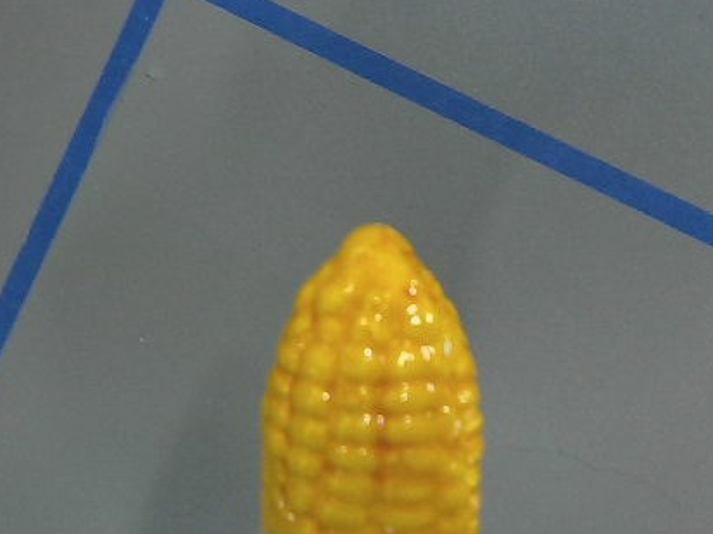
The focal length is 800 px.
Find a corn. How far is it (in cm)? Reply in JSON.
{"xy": [370, 413], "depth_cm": 14.0}
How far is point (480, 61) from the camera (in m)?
0.28
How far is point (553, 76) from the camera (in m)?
0.28
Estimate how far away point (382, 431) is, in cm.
14.0
